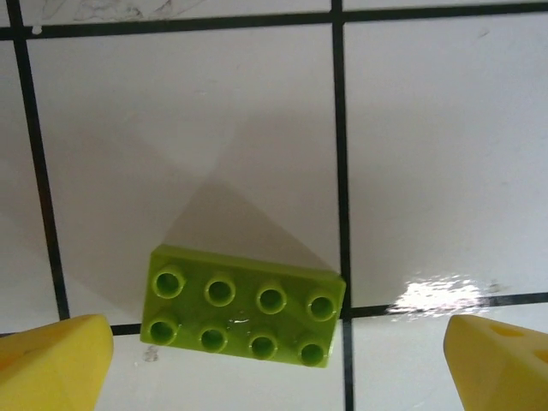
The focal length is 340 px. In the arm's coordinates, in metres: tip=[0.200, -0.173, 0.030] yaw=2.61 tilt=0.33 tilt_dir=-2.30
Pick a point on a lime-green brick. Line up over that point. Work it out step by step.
Lime-green brick: at (247, 306)
Going straight down, the gripper lands at: (274, 311)
Gap right in the image ≈ -0.009 m
Gap up in the image ≈ 0.001 m
Image right, in the arm's axes = (cos(yaw), sin(yaw)) = (cos(2.61), sin(2.61)) = (-0.862, 0.507)
Image up, in the arm's axes = (-sin(yaw), cos(yaw)) = (-0.507, -0.862)
Move = gap right × image right + gap up × image up = -0.009 × (-0.862, 0.507) + 0.001 × (-0.507, -0.862) = (0.007, -0.005) m
New position = tip + move = (0.200, -0.173) + (0.007, -0.005) = (0.207, -0.178) m
Length of the move = √(0.007² + (-0.005)²) = 0.009 m
Lined up already (within 0.02 m)? 0.009 < 0.02, so yes
